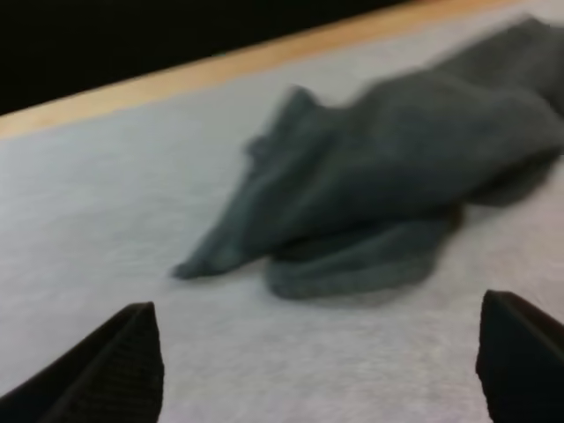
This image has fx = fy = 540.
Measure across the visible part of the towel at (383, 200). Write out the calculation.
True size ≈ 13.7 cm
Opposite edges: (353, 102), (408, 282)
Size in the image = √((408 − 353)² + (282 − 102)²) = 188 px
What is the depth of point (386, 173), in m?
0.35
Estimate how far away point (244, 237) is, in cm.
41.3
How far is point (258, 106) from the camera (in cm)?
51.6
